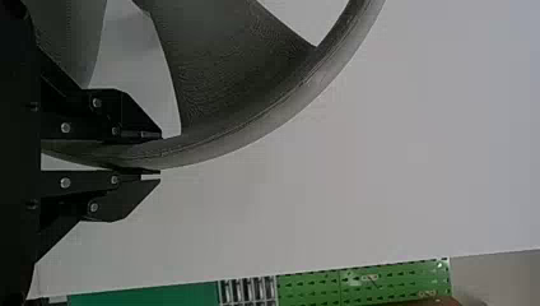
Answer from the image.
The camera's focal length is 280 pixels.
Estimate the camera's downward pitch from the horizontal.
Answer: 89°
